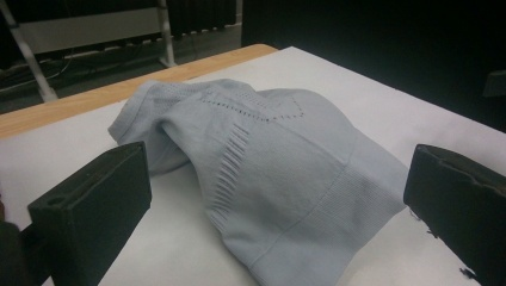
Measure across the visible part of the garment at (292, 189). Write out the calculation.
Real size ≈ 22.2 cm
Edges: (174, 82), (358, 249)
Size in pixels = sqrt((358 - 174)^2 + (249 - 82)^2) = 248 px
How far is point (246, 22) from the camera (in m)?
1.463
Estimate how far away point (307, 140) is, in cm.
19.4
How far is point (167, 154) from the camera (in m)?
0.265
